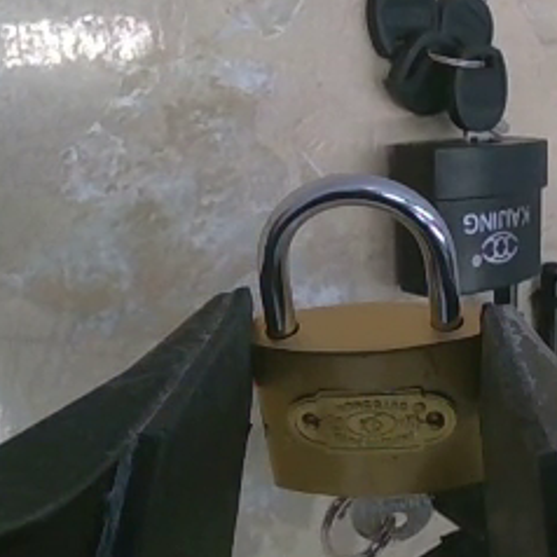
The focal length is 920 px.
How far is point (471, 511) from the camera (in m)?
0.157
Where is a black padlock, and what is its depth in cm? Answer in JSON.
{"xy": [485, 186], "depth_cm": 28.8}
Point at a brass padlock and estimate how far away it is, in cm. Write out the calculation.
Position in the image: (366, 384)
Edge pixels: (367, 176), (367, 494)
Size in pixels = 494 - 176 = 318 px
True size ~ 5.3 cm
Distance from the camera = focal length * true size / size in pixels = 920 * 5.3 / 318 = 15.3 cm
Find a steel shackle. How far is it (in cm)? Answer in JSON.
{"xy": [366, 190], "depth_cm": 14.4}
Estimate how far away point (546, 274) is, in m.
0.345
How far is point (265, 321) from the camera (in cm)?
14.7
